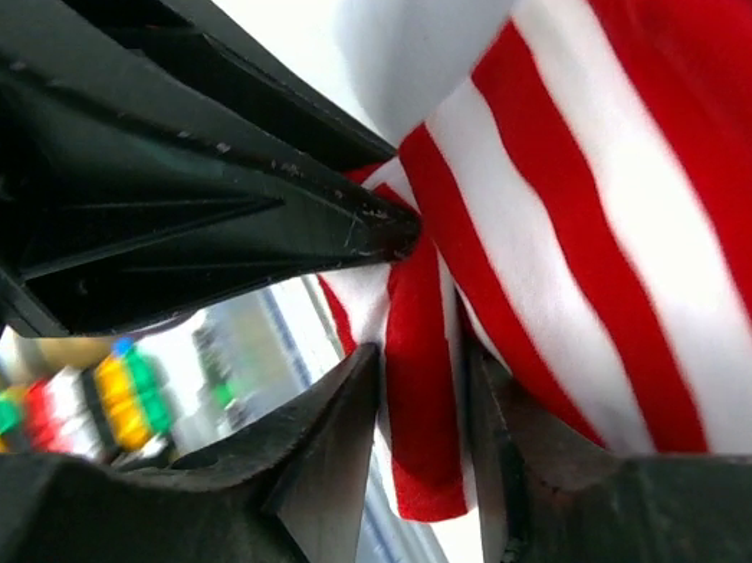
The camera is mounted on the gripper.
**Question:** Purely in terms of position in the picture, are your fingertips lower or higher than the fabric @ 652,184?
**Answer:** lower

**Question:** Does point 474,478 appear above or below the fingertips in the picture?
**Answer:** below

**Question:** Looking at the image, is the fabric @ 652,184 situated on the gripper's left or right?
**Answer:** right

